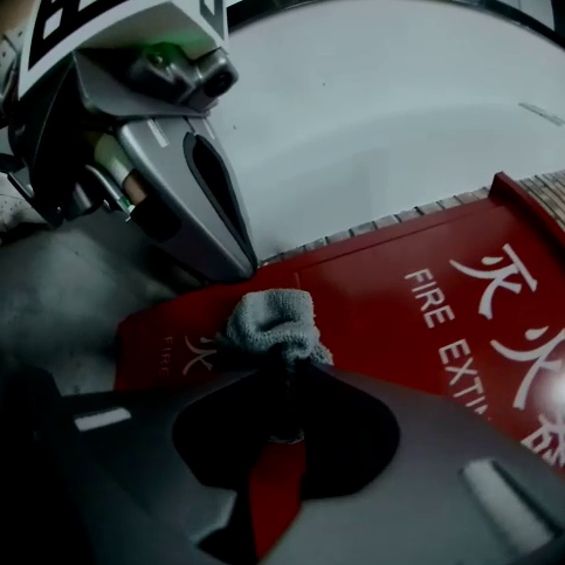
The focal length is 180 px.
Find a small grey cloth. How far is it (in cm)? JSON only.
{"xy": [271, 318], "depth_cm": 11.9}
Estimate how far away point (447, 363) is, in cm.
7.6
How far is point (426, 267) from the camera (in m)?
0.109
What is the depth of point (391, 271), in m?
0.119
